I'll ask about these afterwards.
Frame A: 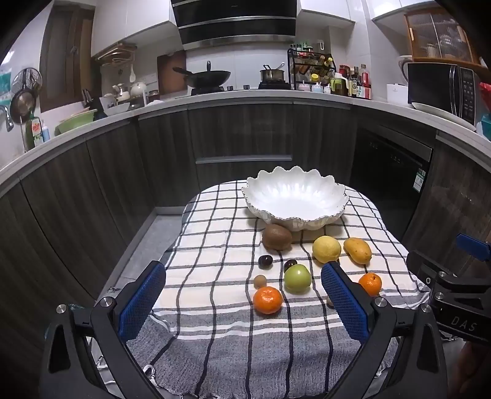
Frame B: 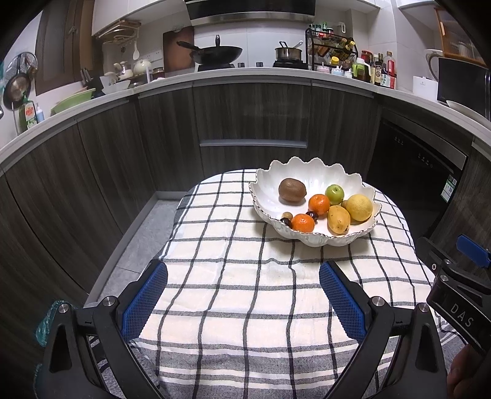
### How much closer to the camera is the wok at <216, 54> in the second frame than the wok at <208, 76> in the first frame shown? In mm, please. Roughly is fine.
169

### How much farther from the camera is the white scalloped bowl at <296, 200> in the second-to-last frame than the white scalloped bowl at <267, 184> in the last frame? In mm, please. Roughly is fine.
117

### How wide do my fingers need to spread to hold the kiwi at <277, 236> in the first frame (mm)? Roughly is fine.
62

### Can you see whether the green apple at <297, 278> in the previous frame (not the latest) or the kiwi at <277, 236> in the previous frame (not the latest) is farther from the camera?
kiwi

